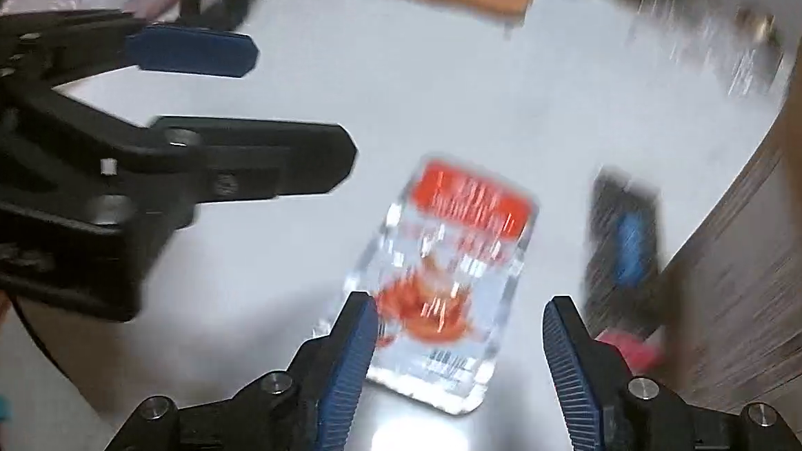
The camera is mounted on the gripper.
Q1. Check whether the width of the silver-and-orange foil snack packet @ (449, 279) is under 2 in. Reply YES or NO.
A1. NO

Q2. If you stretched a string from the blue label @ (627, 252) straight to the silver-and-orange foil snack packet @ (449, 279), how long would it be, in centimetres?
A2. ~9.2 cm

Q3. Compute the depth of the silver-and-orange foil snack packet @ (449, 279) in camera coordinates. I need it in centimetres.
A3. About 18.4 cm.

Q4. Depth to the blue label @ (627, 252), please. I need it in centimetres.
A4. Close to 20.2 cm.

